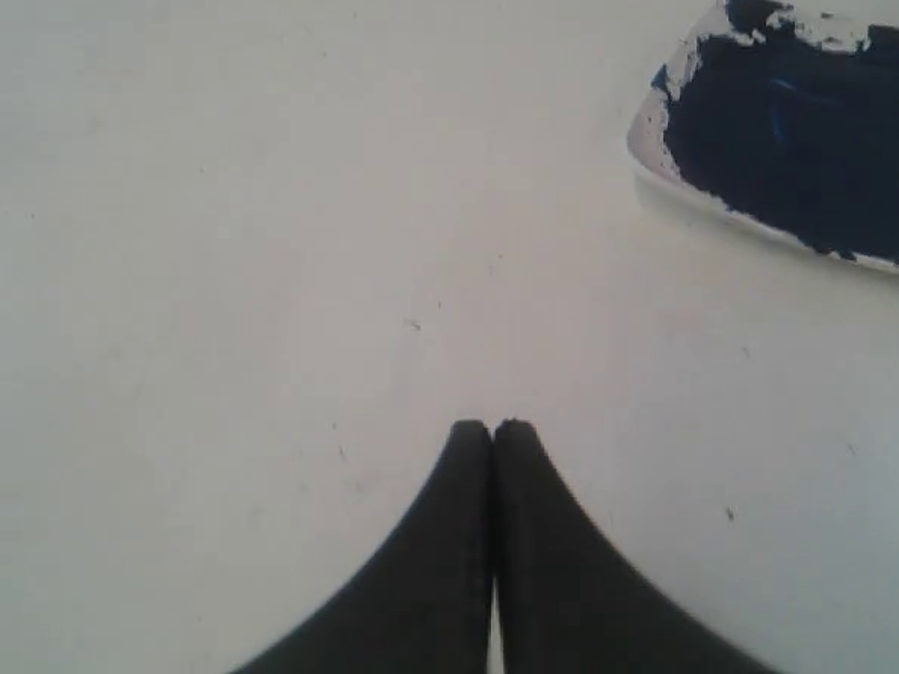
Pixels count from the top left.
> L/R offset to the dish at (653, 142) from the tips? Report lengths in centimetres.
9.1 cm to the right.
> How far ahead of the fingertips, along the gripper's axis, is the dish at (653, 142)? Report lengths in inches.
About 11.8 in along the axis.
